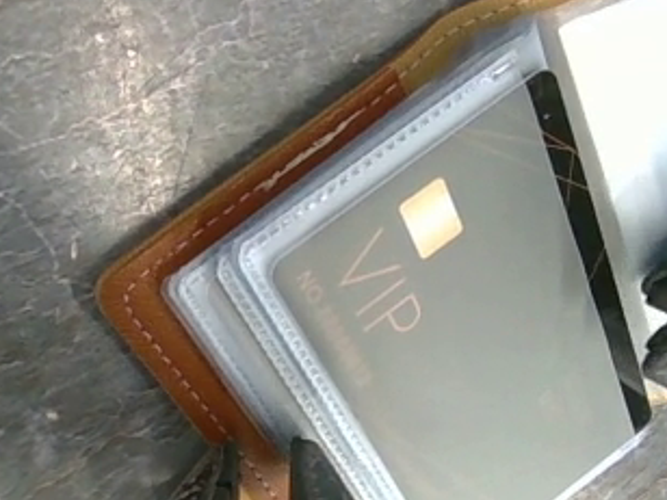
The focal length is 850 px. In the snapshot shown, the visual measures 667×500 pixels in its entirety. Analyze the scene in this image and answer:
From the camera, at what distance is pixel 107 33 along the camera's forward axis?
4.60 inches

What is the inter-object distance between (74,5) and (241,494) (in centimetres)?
8.7

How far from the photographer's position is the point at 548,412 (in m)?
0.161

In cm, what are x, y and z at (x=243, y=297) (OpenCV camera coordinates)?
(-1.4, 0.7, 12.7)

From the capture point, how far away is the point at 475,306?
0.145 m

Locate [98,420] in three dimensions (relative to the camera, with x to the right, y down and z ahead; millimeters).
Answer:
(-38, 28, 134)

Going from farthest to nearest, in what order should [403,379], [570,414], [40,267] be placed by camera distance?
[570,414] → [403,379] → [40,267]

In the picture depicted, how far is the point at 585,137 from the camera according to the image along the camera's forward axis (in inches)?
5.71

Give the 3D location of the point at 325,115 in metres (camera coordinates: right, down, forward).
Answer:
(-0.001, -0.020, 0.135)

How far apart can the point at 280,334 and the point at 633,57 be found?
2.82 inches

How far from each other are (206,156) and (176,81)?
0.040ft

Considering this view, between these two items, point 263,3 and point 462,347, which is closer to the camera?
point 263,3

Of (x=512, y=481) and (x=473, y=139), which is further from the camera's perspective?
(x=512, y=481)

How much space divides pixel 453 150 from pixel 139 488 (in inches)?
3.02

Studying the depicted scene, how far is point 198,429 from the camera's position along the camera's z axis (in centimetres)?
14.4

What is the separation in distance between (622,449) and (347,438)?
0.218ft

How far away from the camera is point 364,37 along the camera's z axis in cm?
13.6

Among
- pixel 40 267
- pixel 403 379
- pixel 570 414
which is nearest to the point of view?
pixel 40 267

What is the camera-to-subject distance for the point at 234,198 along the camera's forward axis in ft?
0.430

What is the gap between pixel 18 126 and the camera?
114mm

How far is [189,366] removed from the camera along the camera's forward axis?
13.6 centimetres

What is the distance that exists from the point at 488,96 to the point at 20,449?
9.1cm
